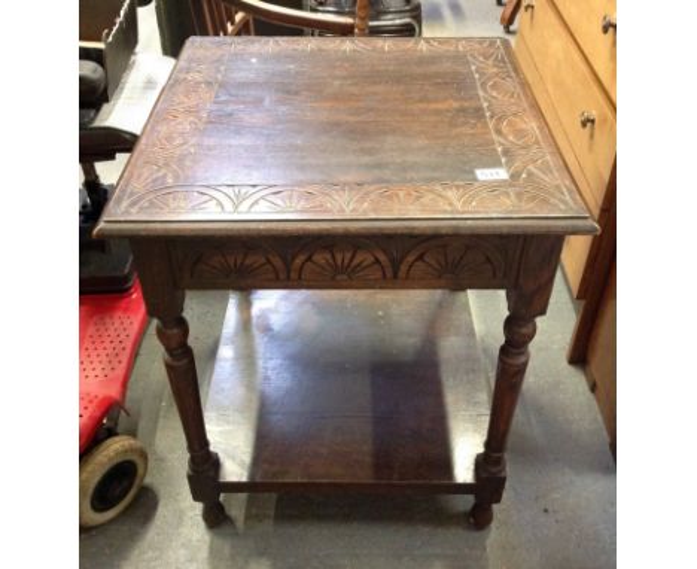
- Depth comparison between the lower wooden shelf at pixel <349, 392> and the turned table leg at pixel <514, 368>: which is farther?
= lower wooden shelf
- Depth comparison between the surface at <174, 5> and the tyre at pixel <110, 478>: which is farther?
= surface at <174, 5>
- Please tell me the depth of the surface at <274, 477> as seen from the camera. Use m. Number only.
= 1.505
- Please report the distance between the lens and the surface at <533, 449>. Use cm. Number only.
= 169.6
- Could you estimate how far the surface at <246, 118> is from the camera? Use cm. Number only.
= 135.4
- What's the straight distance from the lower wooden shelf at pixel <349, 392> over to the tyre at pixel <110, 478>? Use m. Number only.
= 0.427
